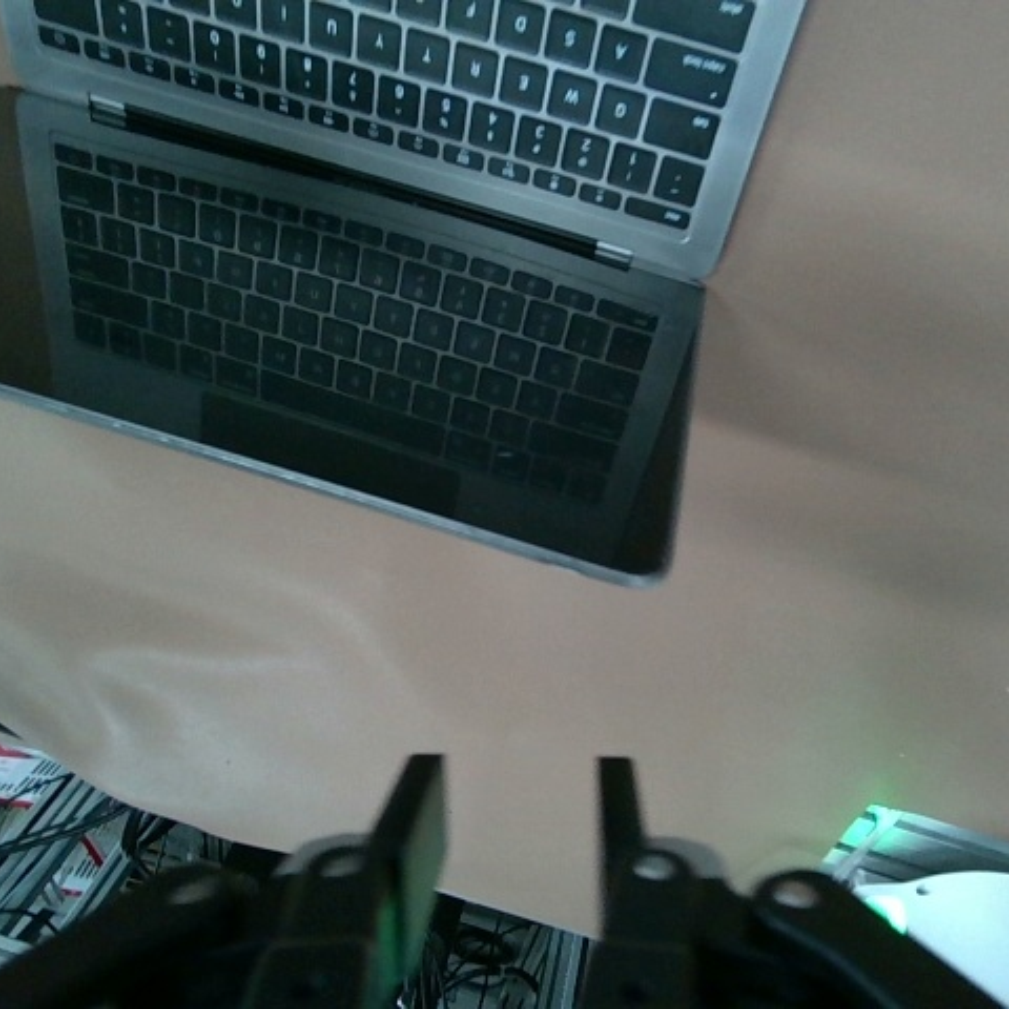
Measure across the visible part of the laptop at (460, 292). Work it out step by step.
True size ≈ 22.5 cm
Edges: (43, 292), (701, 292)
Apparent size = 701 - 43 = 658 px
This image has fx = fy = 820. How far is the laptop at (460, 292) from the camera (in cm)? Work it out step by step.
Depth = focal length · true size / apparent size = 820 · 22.5 / 658 = 28.0 cm
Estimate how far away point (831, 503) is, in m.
0.39
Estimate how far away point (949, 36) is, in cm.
27.9
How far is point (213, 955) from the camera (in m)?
0.10
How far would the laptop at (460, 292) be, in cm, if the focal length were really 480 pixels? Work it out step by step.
Depth = focal length · true size / apparent size = 480 · 22.5 / 658 = 16.4 cm
